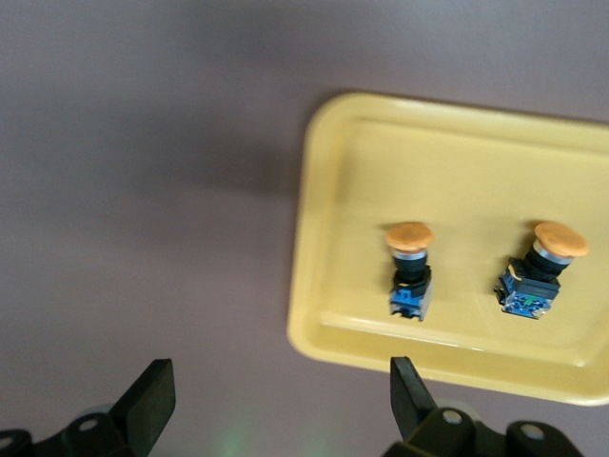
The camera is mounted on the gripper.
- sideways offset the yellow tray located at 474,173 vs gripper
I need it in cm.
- Roughly 14.4 centimetres to the right.
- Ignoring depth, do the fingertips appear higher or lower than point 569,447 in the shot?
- The fingertips are higher in the shot.
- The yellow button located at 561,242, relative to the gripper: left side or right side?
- right
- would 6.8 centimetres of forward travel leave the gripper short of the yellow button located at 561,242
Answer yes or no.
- Yes.
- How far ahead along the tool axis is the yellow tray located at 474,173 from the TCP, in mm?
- About 135 millimetres along the axis.
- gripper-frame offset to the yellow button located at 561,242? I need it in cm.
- It's 21.0 centimetres to the right, 3.6 centimetres up and 12.2 centimetres forward in the gripper's frame.
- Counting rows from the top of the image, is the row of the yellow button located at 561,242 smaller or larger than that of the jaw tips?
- The row number is smaller for the yellow button located at 561,242.
